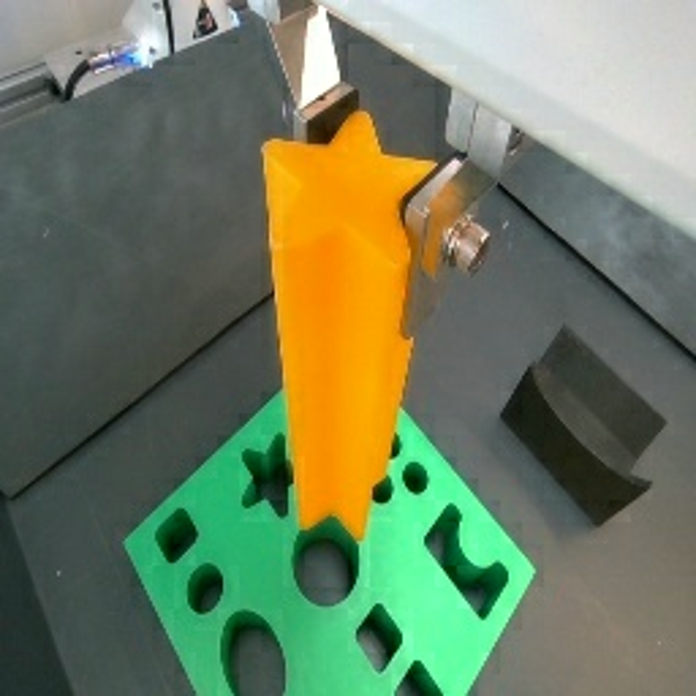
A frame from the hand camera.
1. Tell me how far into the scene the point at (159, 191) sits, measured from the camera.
I'd say 41.8 centimetres.
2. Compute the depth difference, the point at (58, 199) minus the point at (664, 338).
-14.2 centimetres, approximately.
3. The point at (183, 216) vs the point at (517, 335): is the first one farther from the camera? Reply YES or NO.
NO.
